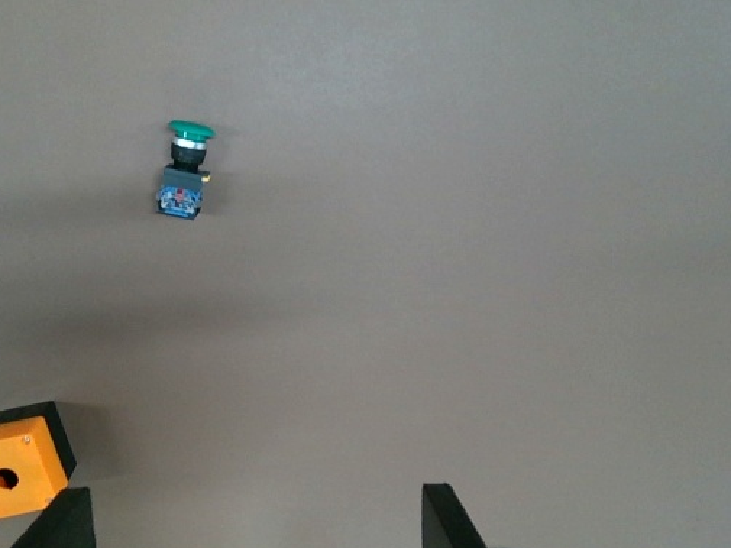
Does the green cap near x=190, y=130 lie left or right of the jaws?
left
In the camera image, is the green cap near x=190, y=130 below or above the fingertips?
above
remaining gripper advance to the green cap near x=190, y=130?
approximately 323 mm
